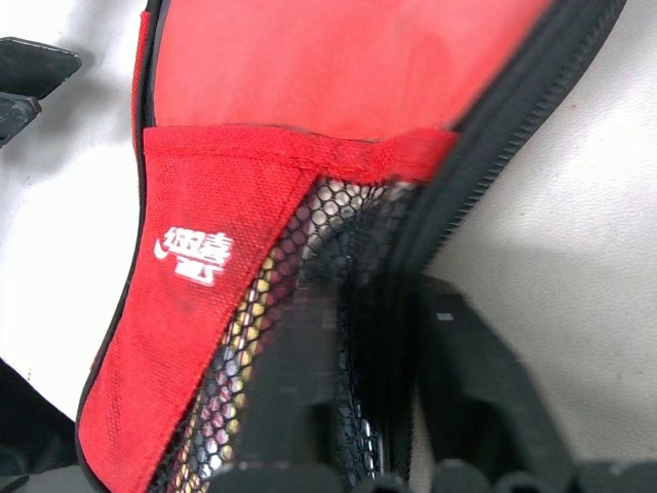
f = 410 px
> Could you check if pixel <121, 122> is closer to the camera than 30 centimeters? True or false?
True
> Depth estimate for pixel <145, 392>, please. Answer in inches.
4.8
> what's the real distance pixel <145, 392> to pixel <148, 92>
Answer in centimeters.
11.8
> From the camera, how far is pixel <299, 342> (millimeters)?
67
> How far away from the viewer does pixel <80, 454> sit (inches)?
5.4
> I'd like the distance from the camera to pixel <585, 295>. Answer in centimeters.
8.9
